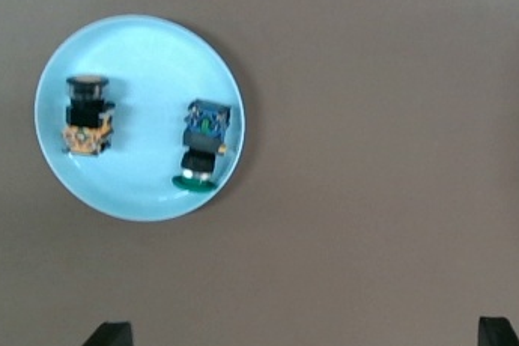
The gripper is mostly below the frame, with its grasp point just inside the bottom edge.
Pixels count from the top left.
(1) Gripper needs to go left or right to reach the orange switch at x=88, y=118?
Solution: left
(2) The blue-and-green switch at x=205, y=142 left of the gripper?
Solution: yes
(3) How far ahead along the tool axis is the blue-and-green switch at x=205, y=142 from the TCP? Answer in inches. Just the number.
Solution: 13.4
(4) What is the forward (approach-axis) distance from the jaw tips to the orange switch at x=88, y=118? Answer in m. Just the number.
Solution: 0.336
